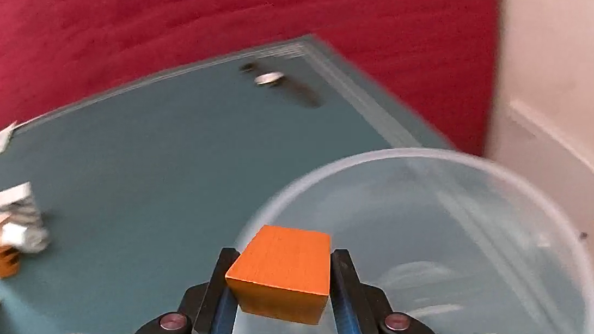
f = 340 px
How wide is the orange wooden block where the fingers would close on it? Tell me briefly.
The true width of the orange wooden block is 3.2 centimetres.
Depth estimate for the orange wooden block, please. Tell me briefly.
The estimated depth of the orange wooden block from the camera is 10.3 centimetres.
